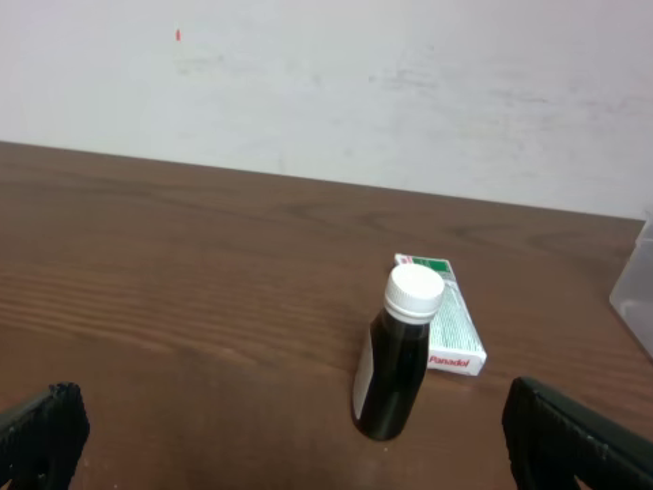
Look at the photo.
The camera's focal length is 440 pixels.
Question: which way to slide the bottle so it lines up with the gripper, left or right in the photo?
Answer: left

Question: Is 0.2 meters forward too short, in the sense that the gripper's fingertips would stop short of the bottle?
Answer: no

